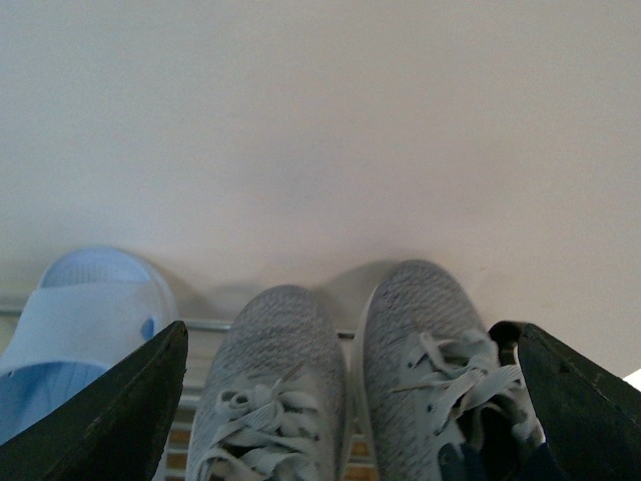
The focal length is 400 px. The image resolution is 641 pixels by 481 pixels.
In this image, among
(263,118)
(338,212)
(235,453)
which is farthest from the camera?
(338,212)

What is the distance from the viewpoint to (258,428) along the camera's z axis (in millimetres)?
166

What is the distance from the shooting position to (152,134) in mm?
230

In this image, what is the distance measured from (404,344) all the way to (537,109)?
0.472ft

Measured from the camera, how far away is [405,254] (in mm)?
298

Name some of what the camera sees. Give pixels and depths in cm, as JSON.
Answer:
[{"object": "wall", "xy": [321, 130], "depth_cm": 22.3}]

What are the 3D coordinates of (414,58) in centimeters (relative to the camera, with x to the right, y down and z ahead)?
(4.5, -9.0, 19.0)

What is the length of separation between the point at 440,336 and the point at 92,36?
0.769 ft

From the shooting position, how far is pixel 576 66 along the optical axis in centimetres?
19.0

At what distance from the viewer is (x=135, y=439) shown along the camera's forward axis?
7.6 cm

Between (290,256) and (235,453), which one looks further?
(290,256)

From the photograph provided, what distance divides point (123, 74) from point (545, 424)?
229mm

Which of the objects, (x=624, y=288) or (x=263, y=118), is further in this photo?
(x=624, y=288)

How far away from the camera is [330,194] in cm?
25.8

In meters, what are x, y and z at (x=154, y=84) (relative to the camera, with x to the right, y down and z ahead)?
(-0.087, -0.084, 0.206)

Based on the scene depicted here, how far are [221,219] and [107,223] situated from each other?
0.09m

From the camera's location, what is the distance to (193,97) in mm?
211

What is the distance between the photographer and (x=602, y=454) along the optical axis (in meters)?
0.07
